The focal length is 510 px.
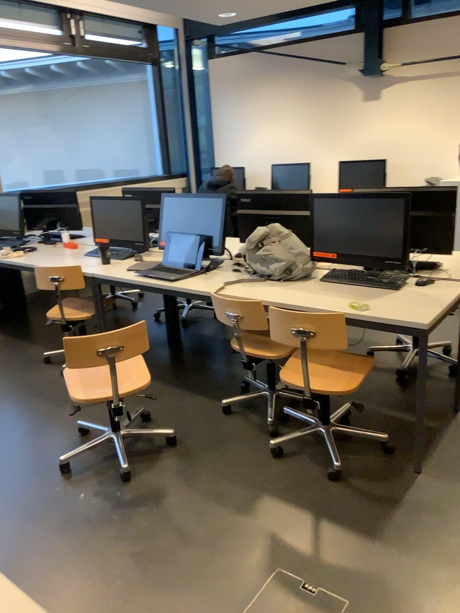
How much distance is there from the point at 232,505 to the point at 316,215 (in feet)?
5.34

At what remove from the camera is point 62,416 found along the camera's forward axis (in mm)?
3080

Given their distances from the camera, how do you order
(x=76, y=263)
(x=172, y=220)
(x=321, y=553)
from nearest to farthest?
1. (x=321, y=553)
2. (x=172, y=220)
3. (x=76, y=263)

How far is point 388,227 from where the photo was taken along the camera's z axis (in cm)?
262

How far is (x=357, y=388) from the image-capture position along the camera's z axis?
10.0 ft

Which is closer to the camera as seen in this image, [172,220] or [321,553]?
[321,553]

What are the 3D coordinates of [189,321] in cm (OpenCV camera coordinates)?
(-35, 18, 446)

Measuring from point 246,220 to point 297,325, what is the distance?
150 cm

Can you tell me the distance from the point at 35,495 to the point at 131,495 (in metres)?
0.45

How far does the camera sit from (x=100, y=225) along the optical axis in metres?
4.03

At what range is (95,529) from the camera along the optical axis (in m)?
2.11

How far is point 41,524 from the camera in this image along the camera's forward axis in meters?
2.16

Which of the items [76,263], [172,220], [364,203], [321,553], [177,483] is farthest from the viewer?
[76,263]

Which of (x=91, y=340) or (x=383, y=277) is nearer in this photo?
(x=91, y=340)

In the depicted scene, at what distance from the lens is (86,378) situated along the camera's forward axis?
2.50 meters

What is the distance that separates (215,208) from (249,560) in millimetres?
2097

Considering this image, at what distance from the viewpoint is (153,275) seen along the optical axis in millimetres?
3305

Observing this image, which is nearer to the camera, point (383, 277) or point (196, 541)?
point (196, 541)

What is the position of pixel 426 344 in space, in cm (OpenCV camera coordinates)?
(112, 26, 288)

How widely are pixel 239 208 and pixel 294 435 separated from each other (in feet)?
5.55

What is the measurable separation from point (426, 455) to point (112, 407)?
5.22ft

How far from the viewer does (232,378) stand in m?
3.39

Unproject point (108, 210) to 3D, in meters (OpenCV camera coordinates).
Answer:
(-0.94, -0.69, 3.97)
